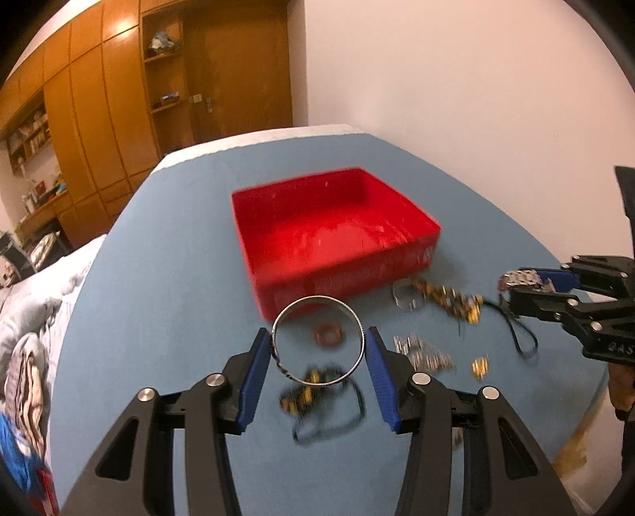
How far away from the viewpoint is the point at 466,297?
276 mm

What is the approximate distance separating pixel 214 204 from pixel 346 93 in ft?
3.777

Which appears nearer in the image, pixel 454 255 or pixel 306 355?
pixel 306 355

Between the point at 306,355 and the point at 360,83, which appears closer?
the point at 306,355

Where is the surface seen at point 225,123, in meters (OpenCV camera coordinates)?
(-0.952, -1.520, 2.090)

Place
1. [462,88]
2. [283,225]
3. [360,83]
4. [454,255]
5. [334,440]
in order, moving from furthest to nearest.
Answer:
[360,83], [462,88], [283,225], [454,255], [334,440]

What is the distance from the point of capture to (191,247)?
14.99 inches

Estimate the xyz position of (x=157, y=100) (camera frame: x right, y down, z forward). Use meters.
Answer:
(-1.352, -1.430, 1.363)

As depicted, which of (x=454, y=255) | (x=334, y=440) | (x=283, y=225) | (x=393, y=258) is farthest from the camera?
(x=283, y=225)

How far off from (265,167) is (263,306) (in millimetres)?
511

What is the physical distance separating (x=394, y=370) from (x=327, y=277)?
0.556ft

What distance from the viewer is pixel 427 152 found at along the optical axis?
2.492 ft

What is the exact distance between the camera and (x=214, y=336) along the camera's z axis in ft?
0.842

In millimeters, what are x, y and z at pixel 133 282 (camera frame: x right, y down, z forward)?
(-306, 23, 323)

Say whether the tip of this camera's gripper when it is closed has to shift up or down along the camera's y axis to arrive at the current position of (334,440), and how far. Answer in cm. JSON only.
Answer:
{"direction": "down", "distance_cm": 11.6}

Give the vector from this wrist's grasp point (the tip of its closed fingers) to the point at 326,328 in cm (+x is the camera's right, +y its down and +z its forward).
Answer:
(1.0, 3.0, 13.0)

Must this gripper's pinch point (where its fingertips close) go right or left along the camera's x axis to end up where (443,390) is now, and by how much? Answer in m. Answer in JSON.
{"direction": "right", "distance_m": 0.044}

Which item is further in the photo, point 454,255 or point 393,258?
point 454,255

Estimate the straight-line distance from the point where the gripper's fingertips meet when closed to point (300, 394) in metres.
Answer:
0.104

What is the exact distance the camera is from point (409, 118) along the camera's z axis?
2.529 feet

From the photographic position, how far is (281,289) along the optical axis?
23.7 cm

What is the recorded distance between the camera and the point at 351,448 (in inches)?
6.63

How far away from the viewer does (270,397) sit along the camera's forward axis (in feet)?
0.679

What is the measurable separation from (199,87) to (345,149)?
2.106 m

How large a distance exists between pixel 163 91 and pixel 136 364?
231.9cm

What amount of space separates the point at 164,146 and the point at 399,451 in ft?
8.112

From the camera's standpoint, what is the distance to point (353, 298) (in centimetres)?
29.3
